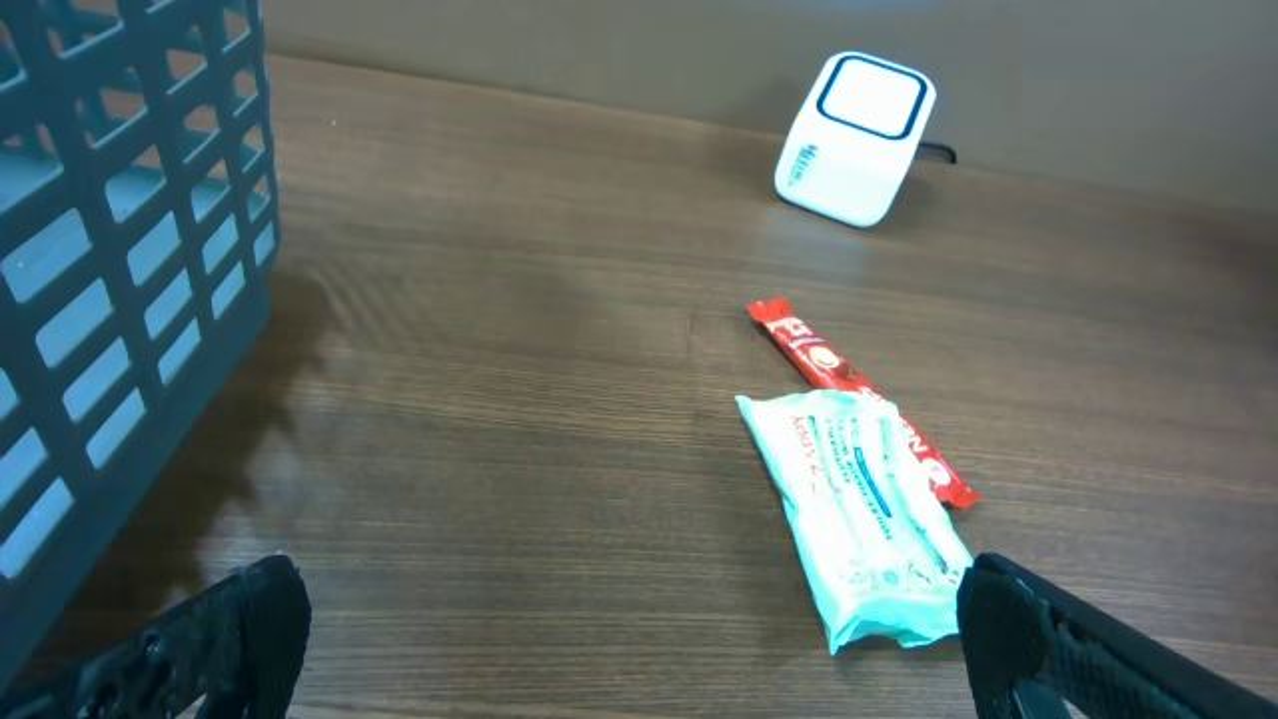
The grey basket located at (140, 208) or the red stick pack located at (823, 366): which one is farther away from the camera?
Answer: red stick pack
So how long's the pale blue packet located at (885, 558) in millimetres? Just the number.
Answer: 116
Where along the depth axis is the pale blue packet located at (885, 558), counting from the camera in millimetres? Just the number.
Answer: 252
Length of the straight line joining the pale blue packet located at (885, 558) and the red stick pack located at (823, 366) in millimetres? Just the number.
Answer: 125
